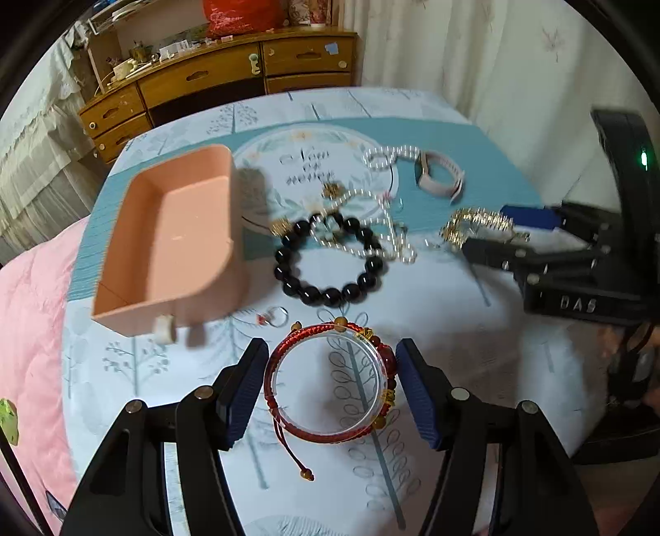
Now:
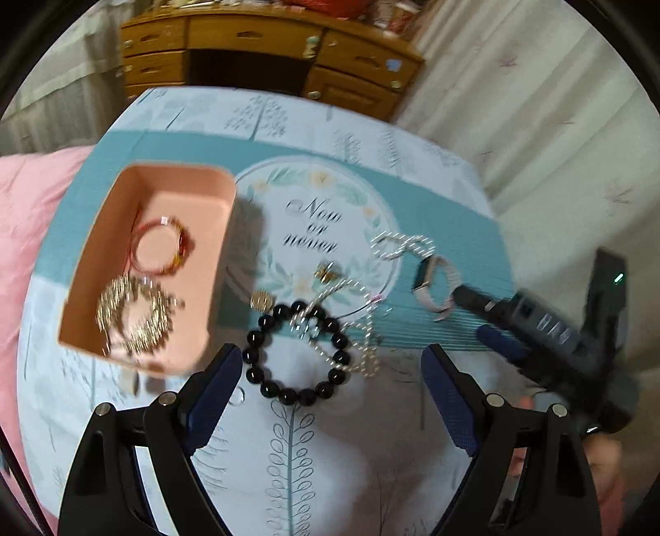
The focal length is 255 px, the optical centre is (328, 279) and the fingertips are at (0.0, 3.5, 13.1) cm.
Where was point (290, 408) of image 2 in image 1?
[338, 312]
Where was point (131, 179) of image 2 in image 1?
[141, 185]
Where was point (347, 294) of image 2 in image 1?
[358, 201]
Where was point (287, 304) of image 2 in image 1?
[304, 219]
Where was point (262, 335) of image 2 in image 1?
[289, 251]
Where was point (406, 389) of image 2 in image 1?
[452, 267]
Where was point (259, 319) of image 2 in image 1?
[282, 238]
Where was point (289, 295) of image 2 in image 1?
[304, 216]
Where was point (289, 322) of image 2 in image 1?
[311, 233]
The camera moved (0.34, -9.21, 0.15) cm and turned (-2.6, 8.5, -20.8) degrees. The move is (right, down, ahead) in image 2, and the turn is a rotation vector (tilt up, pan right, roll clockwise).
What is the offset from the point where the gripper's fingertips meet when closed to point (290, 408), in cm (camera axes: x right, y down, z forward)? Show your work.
In image 1: (338, 312)
Lens distortion: too large to triangulate
Depth ≈ 18.6 cm
Right of the camera ≈ -3.1 cm
Down from the camera ≈ 10.5 cm
From the fingertips = (right, down, depth) - fingertips = (-3.1, 10.5, 18.6) - (0.0, 3.5, 13.1) = (-3.1, 7.0, 5.5) cm
Between the fingers? no
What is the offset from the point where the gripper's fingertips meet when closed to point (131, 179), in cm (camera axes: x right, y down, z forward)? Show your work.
In image 1: (141, 185)
Lens distortion: too large to triangulate
Depth ≈ 17.6 cm
Right of the camera ≈ -19.0 cm
Down from the camera ≈ -9.7 cm
From the fingertips = (right, down, depth) - fingertips = (-19.0, -9.7, 17.6) - (0.0, 3.5, 13.1) = (-19.0, -13.2, 4.5) cm
Between the fingers? no
